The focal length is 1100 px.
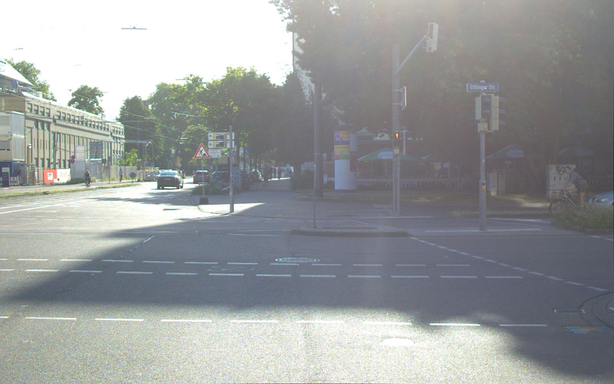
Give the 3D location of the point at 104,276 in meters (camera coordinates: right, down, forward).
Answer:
(-2.91, 1.27, 15.94)

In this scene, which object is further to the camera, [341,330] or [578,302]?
[578,302]

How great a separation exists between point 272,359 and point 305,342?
891mm

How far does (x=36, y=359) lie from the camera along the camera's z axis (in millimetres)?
9054

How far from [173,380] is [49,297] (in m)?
5.53

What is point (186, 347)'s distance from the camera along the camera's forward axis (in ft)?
32.1

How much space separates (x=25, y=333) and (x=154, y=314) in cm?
190

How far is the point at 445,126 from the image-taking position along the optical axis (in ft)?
154

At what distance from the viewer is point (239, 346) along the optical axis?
389 inches

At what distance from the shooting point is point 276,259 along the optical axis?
19150 mm

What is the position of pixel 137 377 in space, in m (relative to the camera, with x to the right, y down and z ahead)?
(-1.28, 1.44, 8.37)

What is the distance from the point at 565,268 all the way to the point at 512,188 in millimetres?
32244

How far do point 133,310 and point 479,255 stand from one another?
9262 millimetres

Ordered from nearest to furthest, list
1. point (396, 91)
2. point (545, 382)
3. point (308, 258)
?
point (545, 382)
point (308, 258)
point (396, 91)

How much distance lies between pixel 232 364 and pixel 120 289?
5468 millimetres

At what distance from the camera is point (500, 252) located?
20603 millimetres

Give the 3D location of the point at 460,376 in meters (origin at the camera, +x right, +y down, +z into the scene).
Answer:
(1.23, 1.48, 8.66)

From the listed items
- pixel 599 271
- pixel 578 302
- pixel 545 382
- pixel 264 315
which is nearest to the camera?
pixel 545 382

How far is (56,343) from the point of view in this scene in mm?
9893

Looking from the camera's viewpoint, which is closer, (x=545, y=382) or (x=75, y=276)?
(x=545, y=382)

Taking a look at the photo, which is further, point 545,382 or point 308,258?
point 308,258

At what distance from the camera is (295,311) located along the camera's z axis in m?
12.5

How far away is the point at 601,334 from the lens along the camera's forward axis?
36.3 ft
